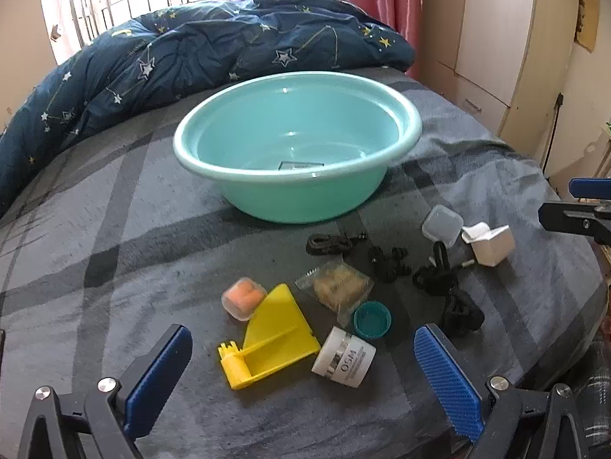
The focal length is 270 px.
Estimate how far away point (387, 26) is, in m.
0.570
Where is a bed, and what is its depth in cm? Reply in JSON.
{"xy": [88, 253], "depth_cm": 28.1}
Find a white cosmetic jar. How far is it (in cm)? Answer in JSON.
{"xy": [344, 357], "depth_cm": 17.0}
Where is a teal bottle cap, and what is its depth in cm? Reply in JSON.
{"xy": [372, 320], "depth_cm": 21.0}
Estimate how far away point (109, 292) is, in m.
0.244
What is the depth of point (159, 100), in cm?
51.4
